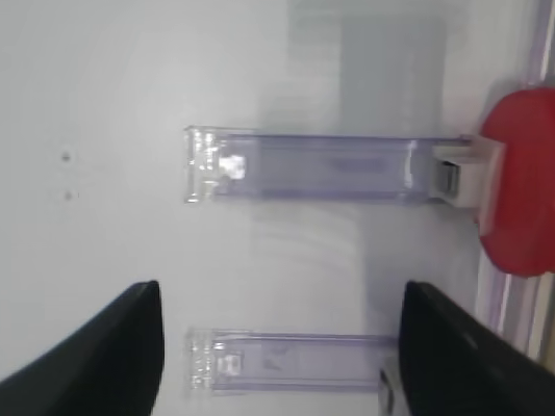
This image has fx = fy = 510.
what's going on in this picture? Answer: a gripper's two dark fingers are over a pale surface with two long clear plastic pieces on it and a rounded red object at the right edge.
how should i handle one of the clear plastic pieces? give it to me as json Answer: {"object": "clear plastic piece", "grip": "gently across the long sides", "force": "light", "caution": "check whether it's attached to anything before lifting"}
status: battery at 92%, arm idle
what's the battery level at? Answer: 92%
Tell me the distance between the point at (554, 180) and the point at (386, 242). Report lengths in cm. Answer: 10.5
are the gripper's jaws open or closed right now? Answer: they're open, with a wide gap between them.
